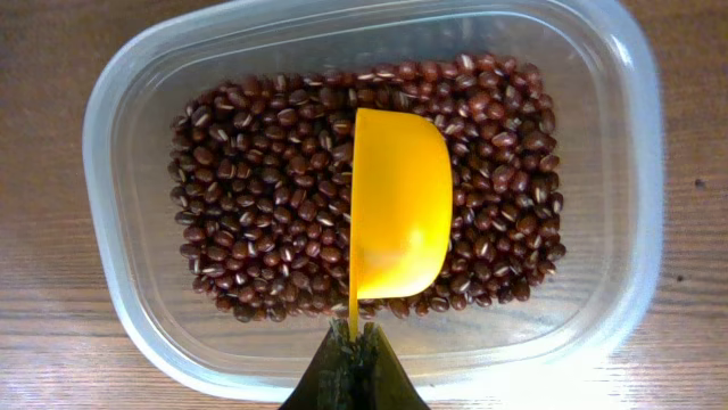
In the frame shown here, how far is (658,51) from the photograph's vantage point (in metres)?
0.155

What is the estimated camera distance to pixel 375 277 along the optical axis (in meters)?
0.108

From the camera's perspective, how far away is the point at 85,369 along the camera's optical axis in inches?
8.26

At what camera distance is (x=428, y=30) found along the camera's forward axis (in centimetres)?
16.3

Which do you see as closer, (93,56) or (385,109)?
(385,109)

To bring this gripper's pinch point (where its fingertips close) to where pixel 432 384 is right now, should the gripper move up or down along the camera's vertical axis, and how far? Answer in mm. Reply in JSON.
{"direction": "down", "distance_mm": 56}

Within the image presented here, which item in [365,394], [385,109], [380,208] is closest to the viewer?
[365,394]

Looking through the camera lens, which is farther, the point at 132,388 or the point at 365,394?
the point at 132,388

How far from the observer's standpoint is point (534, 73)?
4.84 inches

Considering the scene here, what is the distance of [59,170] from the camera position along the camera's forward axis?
7.71 inches

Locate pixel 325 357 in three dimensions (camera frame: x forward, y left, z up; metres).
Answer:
(0.072, 0.007, -0.030)

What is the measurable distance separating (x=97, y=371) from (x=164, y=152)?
13.4 centimetres

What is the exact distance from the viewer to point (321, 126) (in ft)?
0.444

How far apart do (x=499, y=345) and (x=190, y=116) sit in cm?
17.0

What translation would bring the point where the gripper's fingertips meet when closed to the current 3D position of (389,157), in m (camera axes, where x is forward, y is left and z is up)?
(0.016, -0.009, 0.049)

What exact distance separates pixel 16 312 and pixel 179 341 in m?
0.100

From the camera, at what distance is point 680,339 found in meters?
0.169

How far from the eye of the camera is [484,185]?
5.15 inches

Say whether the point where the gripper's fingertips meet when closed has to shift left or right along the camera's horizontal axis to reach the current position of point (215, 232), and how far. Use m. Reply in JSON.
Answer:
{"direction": "left", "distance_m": 0.054}

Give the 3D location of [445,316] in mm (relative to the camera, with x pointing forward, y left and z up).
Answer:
(180, -41, -54)

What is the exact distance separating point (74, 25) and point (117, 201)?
0.297 feet

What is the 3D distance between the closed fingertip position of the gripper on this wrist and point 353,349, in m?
0.019

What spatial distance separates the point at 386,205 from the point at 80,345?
21.1cm

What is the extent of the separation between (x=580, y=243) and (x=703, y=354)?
7.6cm

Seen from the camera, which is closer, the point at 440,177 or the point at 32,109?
the point at 440,177

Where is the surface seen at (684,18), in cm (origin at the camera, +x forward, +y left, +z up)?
(15.2, -13.4, 7.7)

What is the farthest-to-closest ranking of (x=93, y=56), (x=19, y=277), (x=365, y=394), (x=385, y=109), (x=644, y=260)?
(x=19, y=277) → (x=93, y=56) → (x=644, y=260) → (x=385, y=109) → (x=365, y=394)
